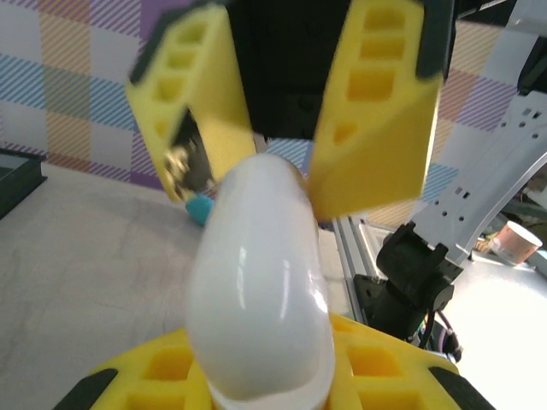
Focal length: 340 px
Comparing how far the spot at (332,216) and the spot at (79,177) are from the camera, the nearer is the spot at (332,216).
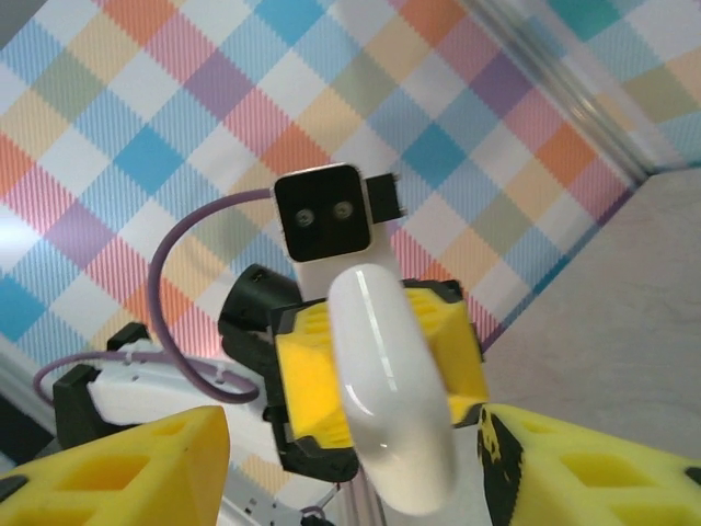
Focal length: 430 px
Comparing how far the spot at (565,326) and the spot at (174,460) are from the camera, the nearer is the spot at (174,460).
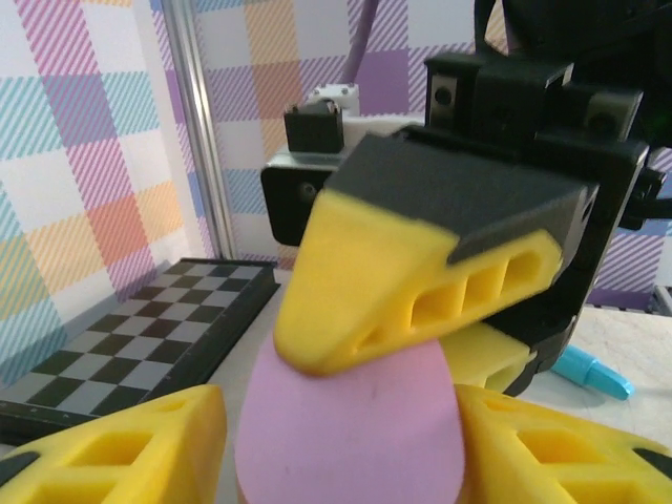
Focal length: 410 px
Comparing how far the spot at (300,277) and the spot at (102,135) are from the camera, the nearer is the spot at (300,277).
